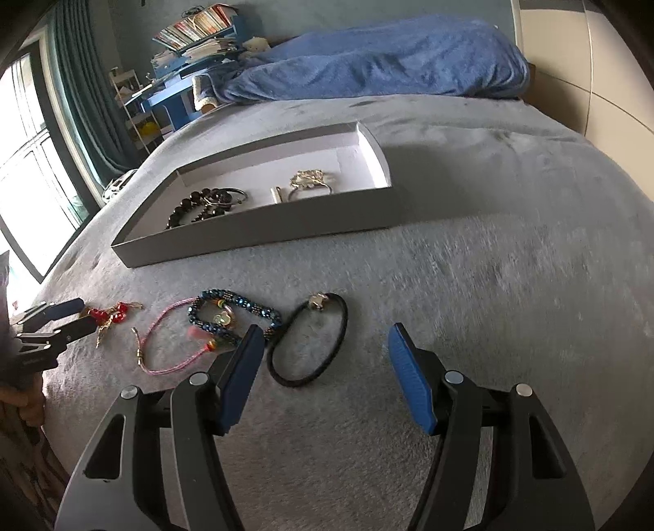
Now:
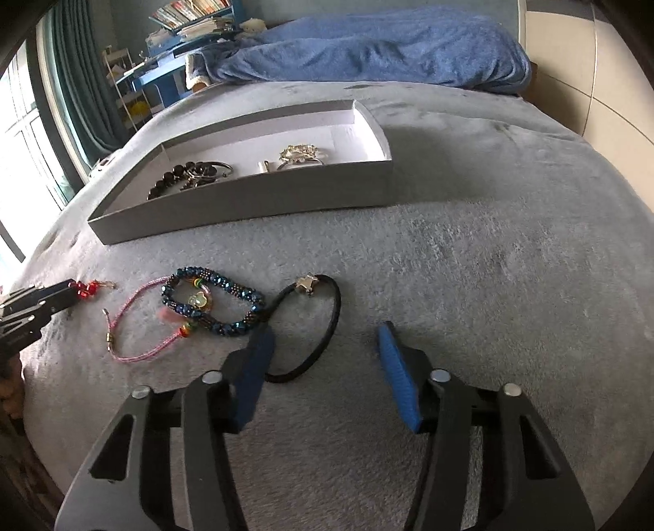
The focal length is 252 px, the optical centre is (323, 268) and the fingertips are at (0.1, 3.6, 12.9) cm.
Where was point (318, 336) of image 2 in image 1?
[328, 347]
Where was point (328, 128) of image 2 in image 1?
[334, 151]
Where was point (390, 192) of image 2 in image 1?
[392, 213]
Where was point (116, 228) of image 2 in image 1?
[139, 253]
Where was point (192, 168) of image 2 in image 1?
[208, 195]
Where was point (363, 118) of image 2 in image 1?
[367, 141]
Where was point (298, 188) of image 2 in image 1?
[308, 215]
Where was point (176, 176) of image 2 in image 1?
[193, 202]
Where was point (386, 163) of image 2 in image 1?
[387, 189]
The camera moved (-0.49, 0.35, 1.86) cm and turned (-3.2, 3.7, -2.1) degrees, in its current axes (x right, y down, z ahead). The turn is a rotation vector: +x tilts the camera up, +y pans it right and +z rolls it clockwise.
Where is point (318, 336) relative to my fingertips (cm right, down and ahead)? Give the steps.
Match in image 1: (328, 347)
Lens distortion: small
Without the rotation = (328, 347) rotated by (3.2, -3.7, 2.1) degrees = (309, 332)
Parallax in x = 309 − 318 = -9 px, too small to triangulate
Depth ≈ 11.8 cm
Right of the camera = (x − centre x) × depth / focal length = (318 − 323) × 11.8 / 252 = -0.2 cm
Down from the camera = (y − centre y) × depth / focal length = (336 − 268) × 11.8 / 252 = 3.2 cm
From the fingertips = (right, down, depth) − fingertips = (-0.2, 3.2, 11.8) − (0.1, 3.6, 12.9) = (-0.3, -0.4, -1.1) cm
Would the fingertips close on that exact spot? yes
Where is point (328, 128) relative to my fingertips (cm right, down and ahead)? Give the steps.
Match in image 1: (334, 151)
Lens distortion: too large to triangulate
Depth ≈ 28.5 cm
Right of the camera ≈ 0.6 cm
Down from the camera ≈ -17.7 cm
From the fingertips = (right, down, depth) − fingertips = (0.6, -17.7, 28.5) − (0.1, 3.6, 12.9) = (0.5, -21.3, 15.6) cm
Would the fingertips close on that exact spot? no
